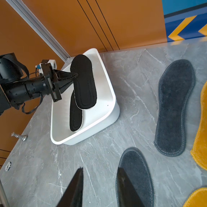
In its own camera frame, must the tool tip rise or drop to point straight at the dark grey felt insole near (137, 177)?
=> Go down to aim at the dark grey felt insole near (137, 177).
How much more forward travel do the fingers need to be level with the shallow white plastic storage box near (115, 111)? Report lengths in cm.
=> Around 23.5 centimeters to go.
How far does the hand need to go straight ahead to be even with the dark grey felt insole near (137, 177)? Report lengths in cm.
=> 11.9 centimeters along the approach axis.
Approach-axis distance from fingertips to the flat black foot-shaped insole near (83, 82), please. Report lengths in cm.
=> Looks like 32.6 centimeters.
